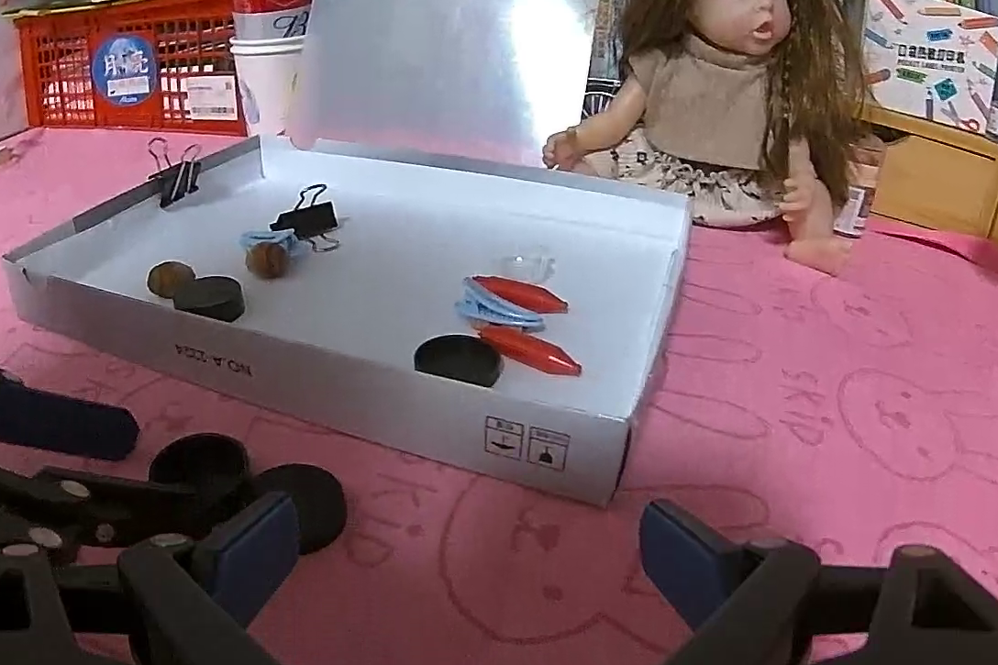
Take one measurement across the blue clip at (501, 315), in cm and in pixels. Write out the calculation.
Real size ≈ 3.3 cm
Edges: (463, 296), (529, 330)
Apparent size = √((529 - 463)² + (330 - 296)²) = 74 px
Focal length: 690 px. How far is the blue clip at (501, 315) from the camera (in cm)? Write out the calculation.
Depth = focal length · real size / apparent size = 690 · 3.3 / 74 = 30.8 cm
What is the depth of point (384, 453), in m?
0.230
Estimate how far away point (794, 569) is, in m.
0.081
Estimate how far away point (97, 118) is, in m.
0.652
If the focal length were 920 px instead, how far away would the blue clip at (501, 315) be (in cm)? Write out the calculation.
Depth = focal length · real size / apparent size = 920 · 3.3 / 74 = 41.0 cm
